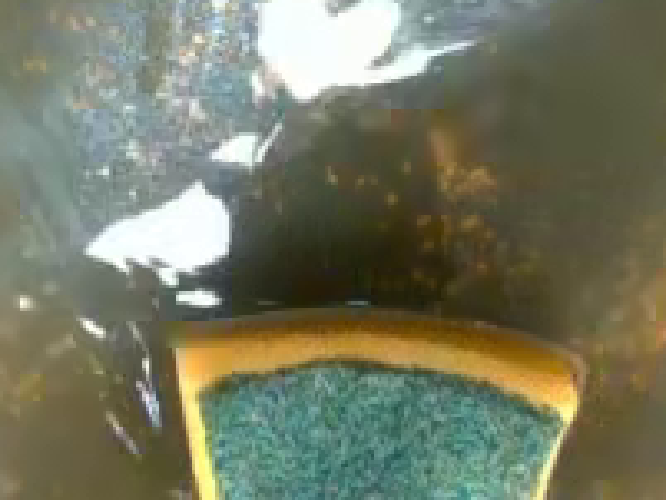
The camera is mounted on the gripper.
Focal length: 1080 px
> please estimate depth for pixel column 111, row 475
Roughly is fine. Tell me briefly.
About 17cm.
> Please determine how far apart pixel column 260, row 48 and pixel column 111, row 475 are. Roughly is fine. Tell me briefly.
About 7cm.
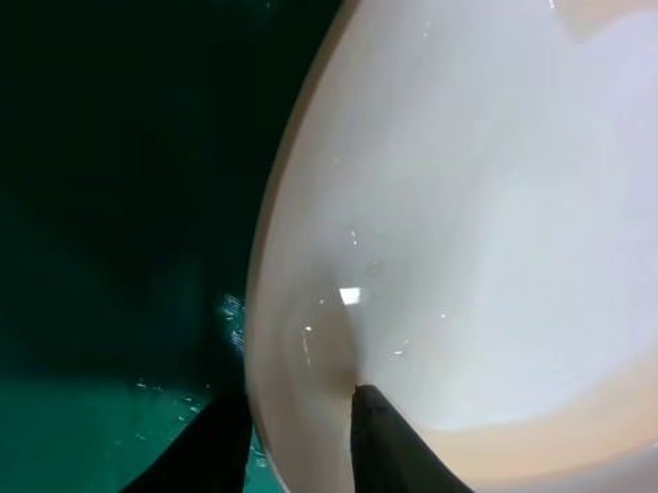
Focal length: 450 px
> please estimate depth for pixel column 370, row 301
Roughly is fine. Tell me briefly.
About 9cm.
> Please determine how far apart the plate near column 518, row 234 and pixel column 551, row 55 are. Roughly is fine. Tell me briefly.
About 4cm.
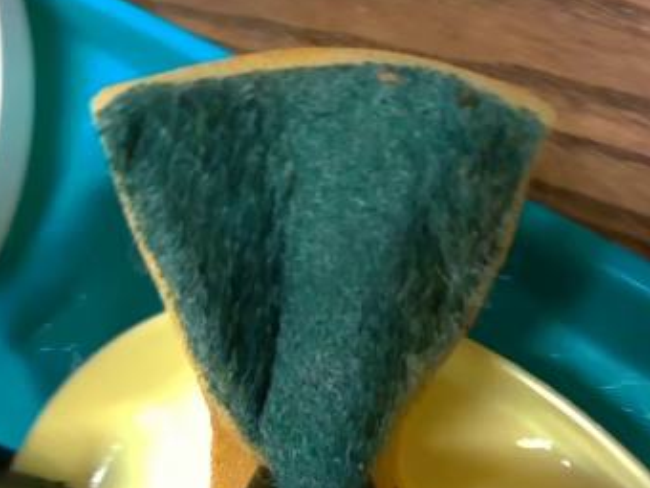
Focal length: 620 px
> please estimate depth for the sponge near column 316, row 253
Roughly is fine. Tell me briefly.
About 8cm.
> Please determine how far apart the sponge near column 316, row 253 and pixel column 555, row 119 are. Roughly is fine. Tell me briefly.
About 7cm.
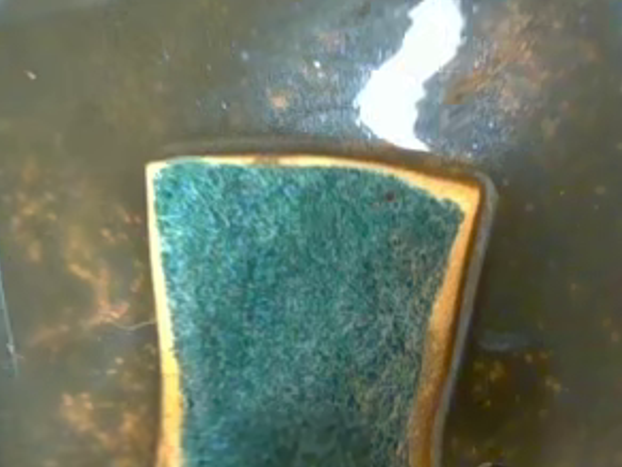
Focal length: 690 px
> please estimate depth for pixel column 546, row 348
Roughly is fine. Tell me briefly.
About 13cm.
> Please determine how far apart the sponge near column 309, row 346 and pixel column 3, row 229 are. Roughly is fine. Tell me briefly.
About 7cm.
